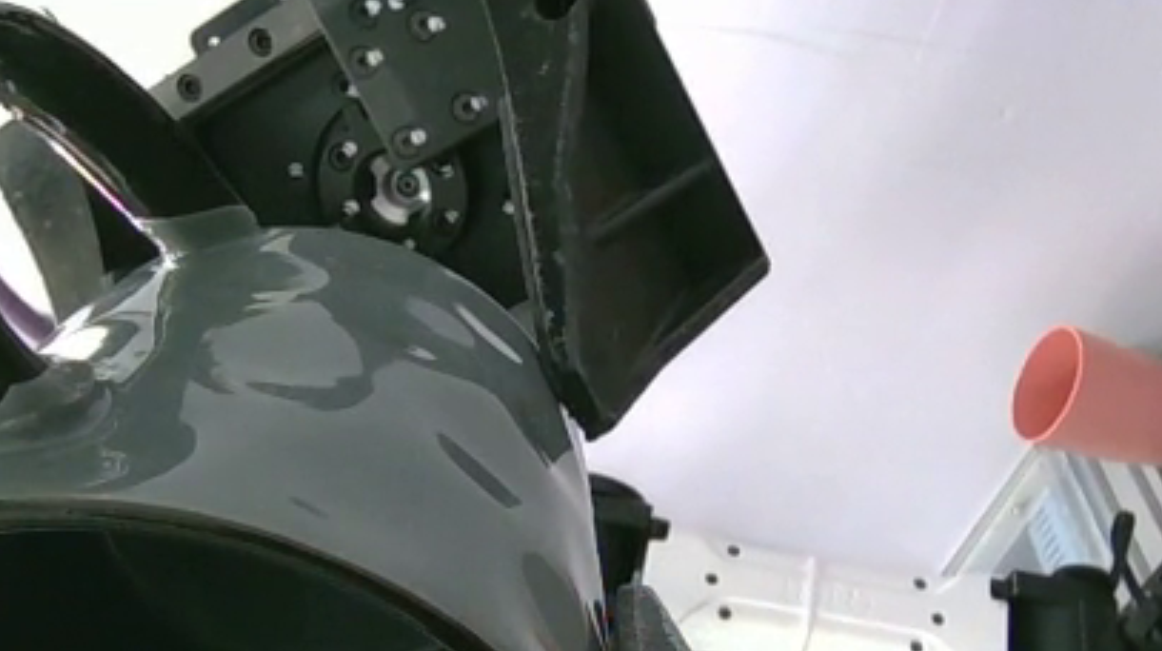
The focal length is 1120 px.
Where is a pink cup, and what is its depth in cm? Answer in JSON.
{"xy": [1100, 398], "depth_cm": 68.3}
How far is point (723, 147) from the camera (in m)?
0.779
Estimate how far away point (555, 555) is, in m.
0.118
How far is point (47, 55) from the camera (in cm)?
11.2
